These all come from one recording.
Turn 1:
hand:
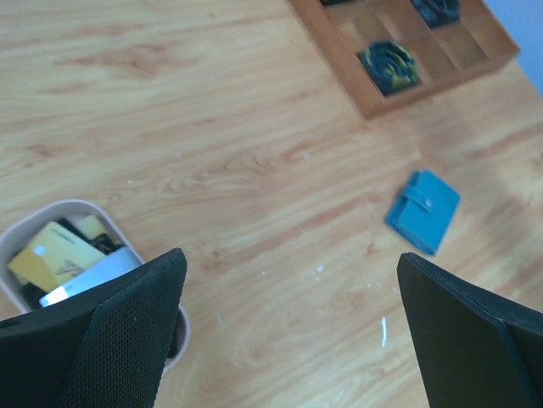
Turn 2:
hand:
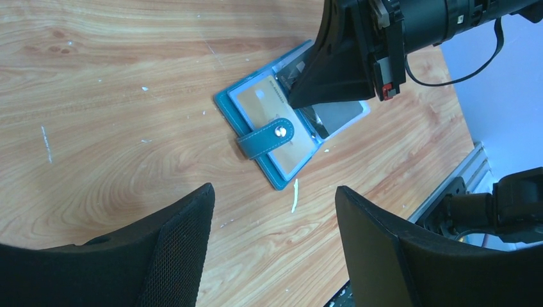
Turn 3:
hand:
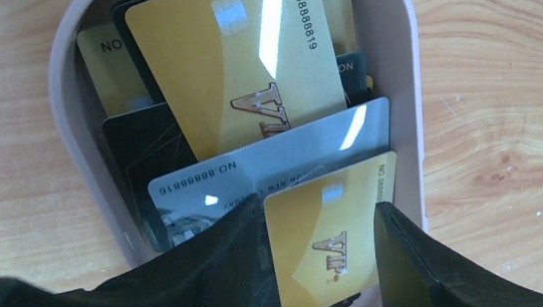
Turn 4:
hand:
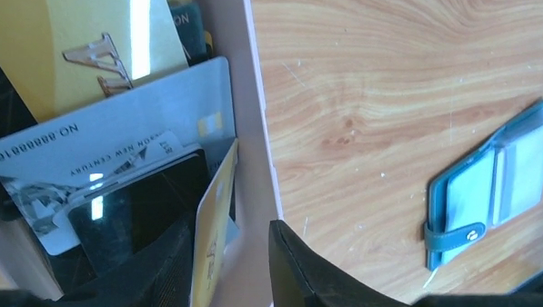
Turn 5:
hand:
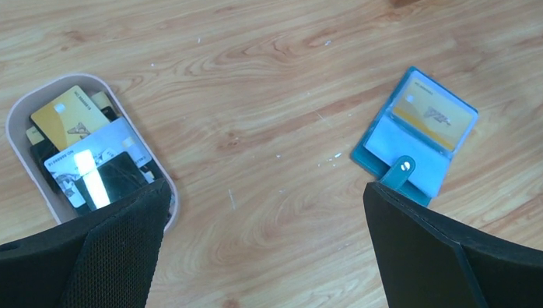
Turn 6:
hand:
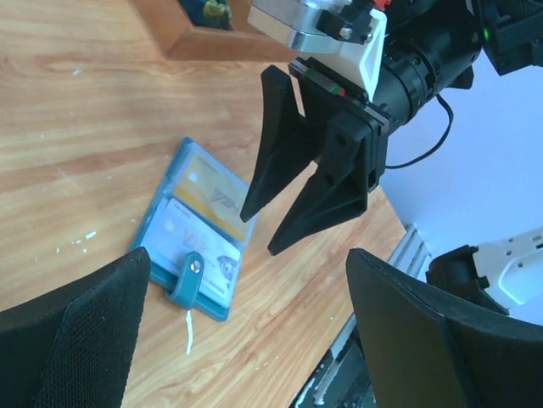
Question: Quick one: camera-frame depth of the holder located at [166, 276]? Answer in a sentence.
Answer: The holder located at [166, 276] sits about 28.1 cm away.

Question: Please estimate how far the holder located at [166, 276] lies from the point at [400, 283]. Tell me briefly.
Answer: approx 21.6 cm

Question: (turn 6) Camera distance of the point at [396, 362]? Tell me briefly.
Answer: About 10.0 cm.

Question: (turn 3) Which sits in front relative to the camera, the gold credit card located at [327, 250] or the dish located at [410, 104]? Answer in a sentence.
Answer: The closer one is the dish.

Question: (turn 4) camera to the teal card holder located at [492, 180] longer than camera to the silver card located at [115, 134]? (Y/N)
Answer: Y

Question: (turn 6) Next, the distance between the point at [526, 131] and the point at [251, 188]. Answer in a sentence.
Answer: They're about 60.4 cm apart.

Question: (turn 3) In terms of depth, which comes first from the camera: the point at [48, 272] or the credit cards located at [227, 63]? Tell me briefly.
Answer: Going with the credit cards located at [227, 63].

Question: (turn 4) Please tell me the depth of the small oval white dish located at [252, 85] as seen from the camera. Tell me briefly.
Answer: Somewhere near 13.9 cm.

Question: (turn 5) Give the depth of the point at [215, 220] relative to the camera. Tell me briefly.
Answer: Somewhere near 35.3 cm.

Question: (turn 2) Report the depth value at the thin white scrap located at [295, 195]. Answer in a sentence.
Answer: That's 27.3 cm.

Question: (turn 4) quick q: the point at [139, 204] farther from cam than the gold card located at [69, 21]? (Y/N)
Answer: Y

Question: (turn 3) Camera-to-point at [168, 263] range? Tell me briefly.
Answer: 8.9 cm.

